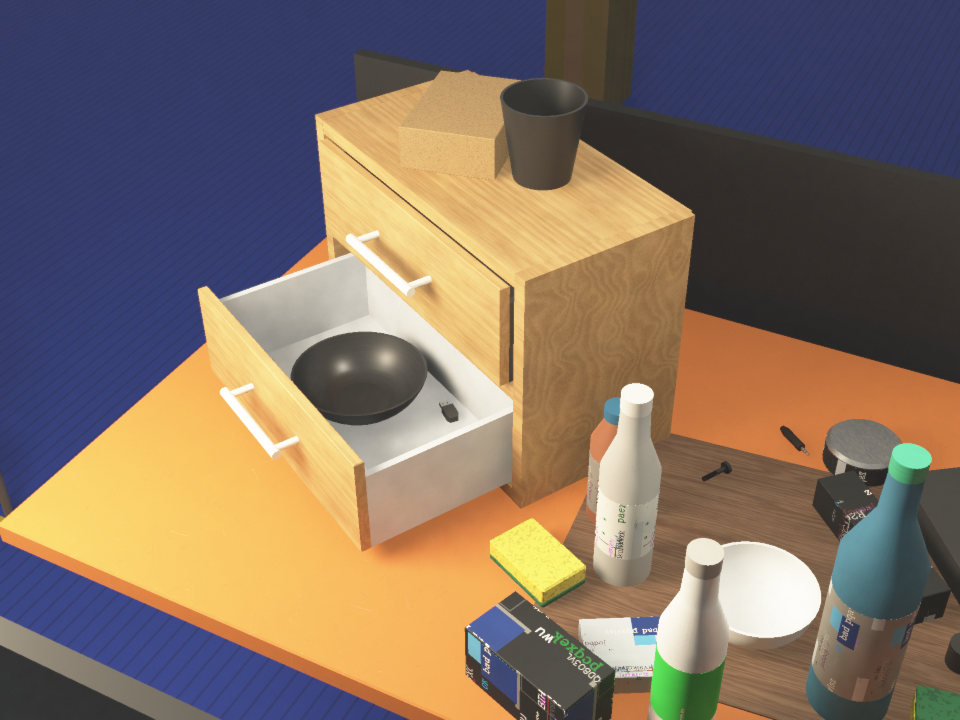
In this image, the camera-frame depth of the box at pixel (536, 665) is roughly 113 centimetres.
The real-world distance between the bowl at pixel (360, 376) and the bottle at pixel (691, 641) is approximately 62 centimetres.
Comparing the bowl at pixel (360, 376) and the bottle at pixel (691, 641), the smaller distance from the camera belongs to the bottle.
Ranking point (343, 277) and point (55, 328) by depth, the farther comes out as point (55, 328).
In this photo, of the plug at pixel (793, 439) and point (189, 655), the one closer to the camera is the plug at pixel (793, 439).
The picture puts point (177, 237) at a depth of 361 centimetres.
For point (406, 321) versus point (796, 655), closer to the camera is point (796, 655).
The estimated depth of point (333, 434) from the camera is 127 centimetres.
